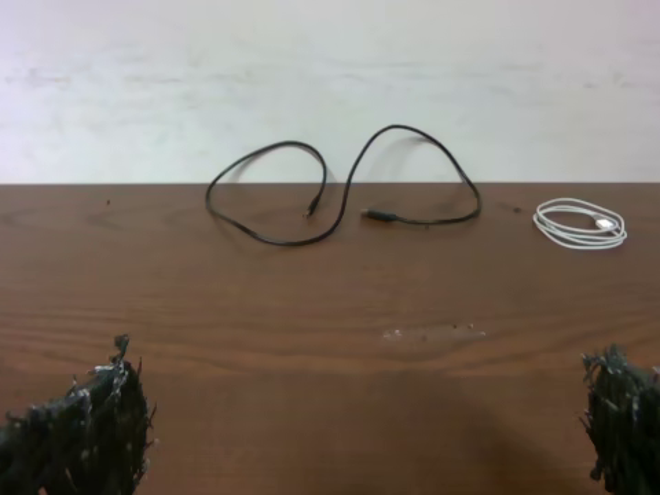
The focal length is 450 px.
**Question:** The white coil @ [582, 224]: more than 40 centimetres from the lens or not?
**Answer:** yep

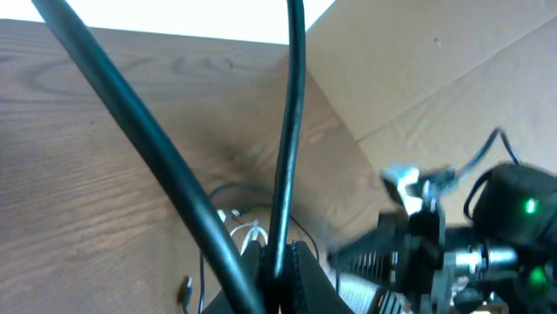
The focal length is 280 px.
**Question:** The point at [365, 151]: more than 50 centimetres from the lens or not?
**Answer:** yep

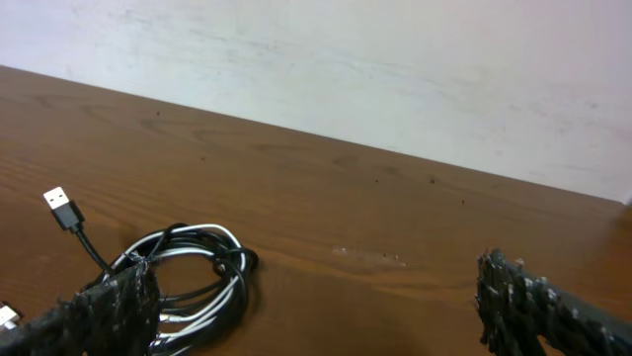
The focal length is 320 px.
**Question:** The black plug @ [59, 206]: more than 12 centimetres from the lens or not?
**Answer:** yep

